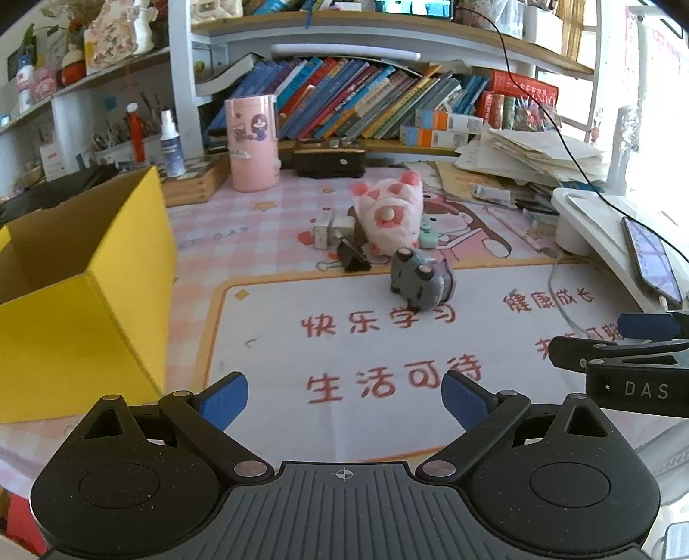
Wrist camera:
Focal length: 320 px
From the lens, the black binder clip at x=353, y=259 is about 317 millimetres away.
As the crow flies, the open yellow cardboard box at x=85, y=310 to the black binder clip at x=353, y=259 is 241 millimetres.
Along the camera's viewing axis, the pink cylinder at x=251, y=144 is 451 millimetres out.
The actual distance between the grey toy at x=422, y=282 and the printed mat at x=388, y=345 is close to 59 millimetres.
